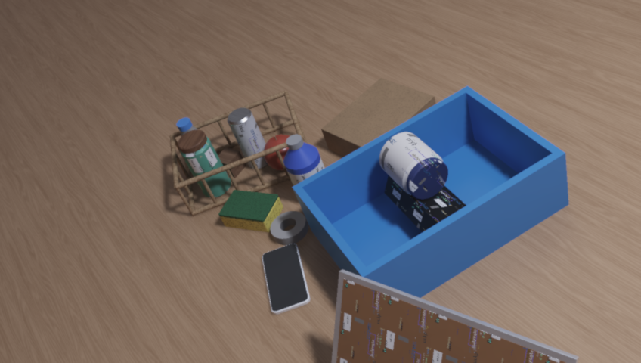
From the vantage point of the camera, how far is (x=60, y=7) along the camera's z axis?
2459 mm

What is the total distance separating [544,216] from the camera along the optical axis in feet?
3.743

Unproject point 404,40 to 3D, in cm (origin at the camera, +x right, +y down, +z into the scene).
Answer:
(20.6, -34.4, 165.9)

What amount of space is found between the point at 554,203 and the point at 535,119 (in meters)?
0.250

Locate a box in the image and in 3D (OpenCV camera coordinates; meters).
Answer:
(374, 115), at (0.110, -0.135, 1.386)

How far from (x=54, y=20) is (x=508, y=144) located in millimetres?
1807

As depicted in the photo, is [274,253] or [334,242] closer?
[334,242]

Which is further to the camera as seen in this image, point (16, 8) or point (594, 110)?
point (16, 8)

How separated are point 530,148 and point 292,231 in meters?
0.451

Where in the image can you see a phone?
(285, 279)

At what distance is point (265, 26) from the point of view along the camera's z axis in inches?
75.27

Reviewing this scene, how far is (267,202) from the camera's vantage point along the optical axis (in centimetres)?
132.3

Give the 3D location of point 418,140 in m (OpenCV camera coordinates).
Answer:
(0.169, -0.071, 1.171)

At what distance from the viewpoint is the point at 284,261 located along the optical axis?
1.239 meters

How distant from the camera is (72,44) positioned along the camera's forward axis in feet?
7.215

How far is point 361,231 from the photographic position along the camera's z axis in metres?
1.244

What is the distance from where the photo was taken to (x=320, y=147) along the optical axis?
1456mm

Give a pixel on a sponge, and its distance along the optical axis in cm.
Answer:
(251,210), 131.9 cm

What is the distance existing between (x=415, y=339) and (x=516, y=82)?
72.9 cm

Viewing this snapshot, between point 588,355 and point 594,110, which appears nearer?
point 588,355
